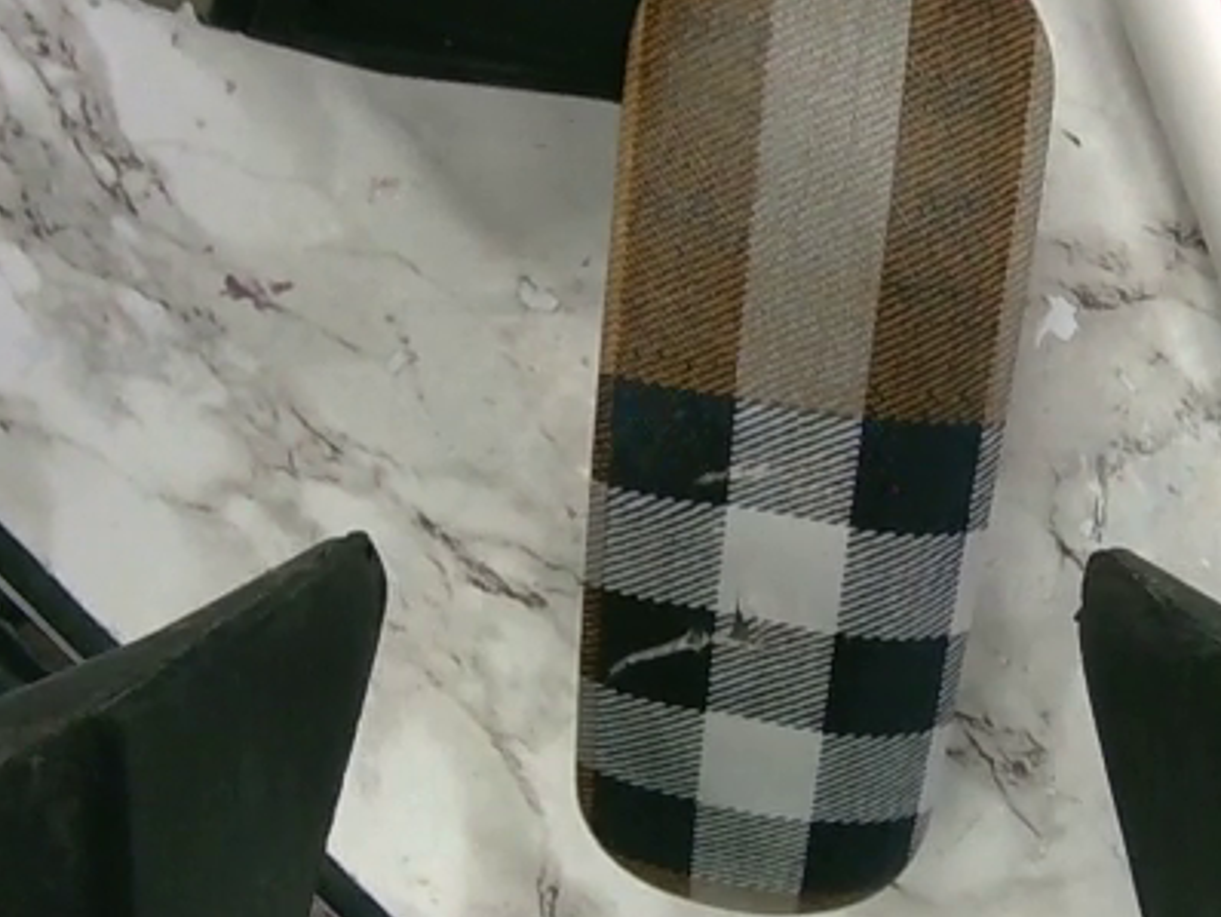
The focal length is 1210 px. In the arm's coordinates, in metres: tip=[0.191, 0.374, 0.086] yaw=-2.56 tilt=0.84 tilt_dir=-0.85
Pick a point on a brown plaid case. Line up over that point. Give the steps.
Brown plaid case: at (839, 78)
Spot straight below the gripper: (757, 551)
Offset right in the image ≈ 0.013 m
Offset up in the image ≈ 0.064 m
Image right, in the arm's axes = (cos(yaw), sin(yaw)) = (cos(-2.56), sin(-2.56)) = (-0.836, -0.549)
Image up, in the arm's axes = (-sin(yaw), cos(yaw)) = (0.549, -0.836)
Move = offset right * image right + offset up * image up = 0.013 * (-0.836, -0.549) + 0.064 * (0.549, -0.836) = (0.024, -0.061) m
Goal = tip + move = (0.191, 0.374) + (0.024, -0.061) = (0.215, 0.313) m
Distance to move = sqrt(0.024^2 + (-0.061)^2) = 0.066 m
Already lined up (within 0.02 m)? 0.066 >= 0.02, so no
